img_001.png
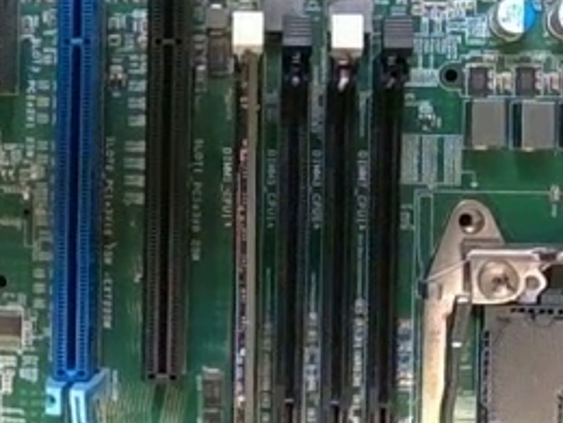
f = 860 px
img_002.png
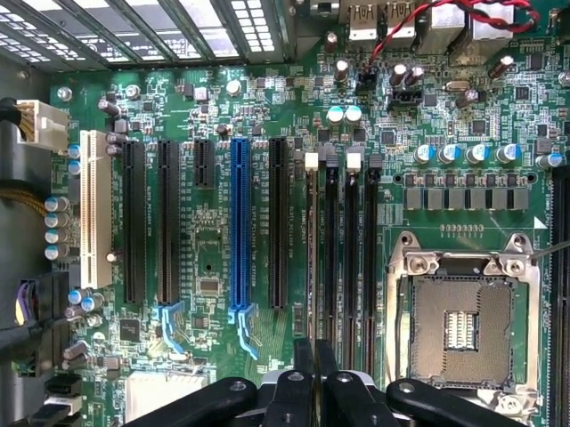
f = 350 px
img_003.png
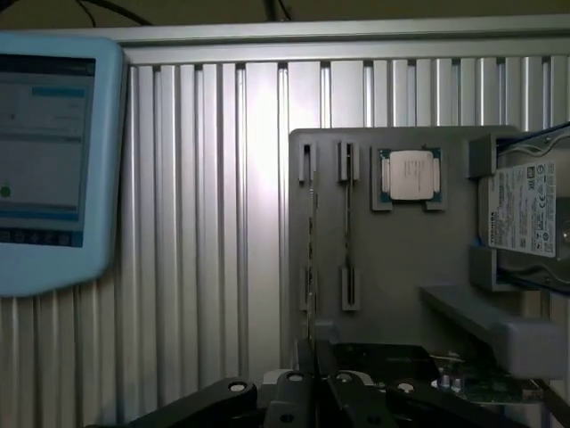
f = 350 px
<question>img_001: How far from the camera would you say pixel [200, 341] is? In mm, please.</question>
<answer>Approximately 199 mm</answer>
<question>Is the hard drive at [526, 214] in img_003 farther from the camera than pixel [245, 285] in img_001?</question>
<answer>Yes</answer>
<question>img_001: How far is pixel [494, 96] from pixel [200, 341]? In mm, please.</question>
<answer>Approximately 87 mm</answer>
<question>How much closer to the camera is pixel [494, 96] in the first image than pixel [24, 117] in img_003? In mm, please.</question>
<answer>108 mm</answer>
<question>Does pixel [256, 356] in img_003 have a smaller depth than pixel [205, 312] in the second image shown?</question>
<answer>No</answer>
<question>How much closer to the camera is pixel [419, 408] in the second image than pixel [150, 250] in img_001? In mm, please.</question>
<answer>108 mm</answer>
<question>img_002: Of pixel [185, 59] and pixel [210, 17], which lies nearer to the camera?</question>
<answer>Pixel [210, 17]</answer>
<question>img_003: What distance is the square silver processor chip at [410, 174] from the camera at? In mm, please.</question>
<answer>Approximately 302 mm</answer>
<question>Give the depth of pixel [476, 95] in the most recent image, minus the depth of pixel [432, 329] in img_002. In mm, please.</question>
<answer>137 mm</answer>
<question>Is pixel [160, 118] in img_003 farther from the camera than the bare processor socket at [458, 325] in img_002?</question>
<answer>Yes</answer>
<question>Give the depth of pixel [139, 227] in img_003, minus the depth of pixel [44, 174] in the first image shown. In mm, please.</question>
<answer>136 mm</answer>
